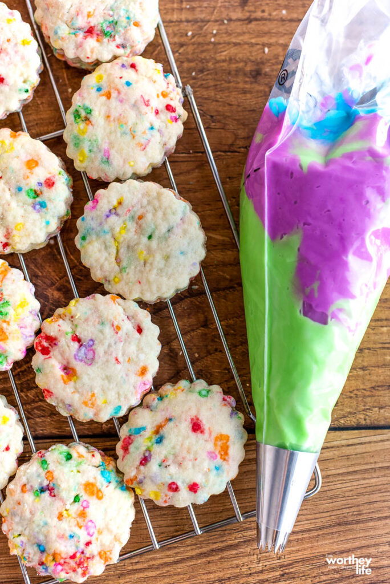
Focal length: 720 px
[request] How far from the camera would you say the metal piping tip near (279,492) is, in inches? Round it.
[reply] 12
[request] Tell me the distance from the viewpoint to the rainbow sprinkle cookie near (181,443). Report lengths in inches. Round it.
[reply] 12
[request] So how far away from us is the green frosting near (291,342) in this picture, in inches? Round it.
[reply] 11
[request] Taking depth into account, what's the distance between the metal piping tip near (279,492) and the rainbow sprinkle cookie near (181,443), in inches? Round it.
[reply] 2
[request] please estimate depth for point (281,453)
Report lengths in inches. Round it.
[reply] 11
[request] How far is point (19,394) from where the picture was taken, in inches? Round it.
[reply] 13
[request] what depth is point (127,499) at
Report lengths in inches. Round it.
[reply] 12
